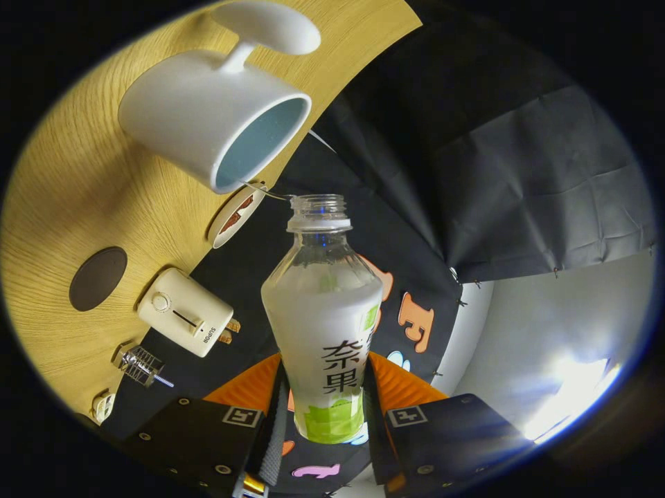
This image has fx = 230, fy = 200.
Range to the green-and-white label at column 324, row 325, in cm? -> 8.2
Under 50 centimetres from the camera, the point at column 433, row 328? Answer yes or no. -> no
Check if the point at column 352, row 344 is closer to camera than the cream toaster at column 185, row 312. Answer yes or no. -> yes
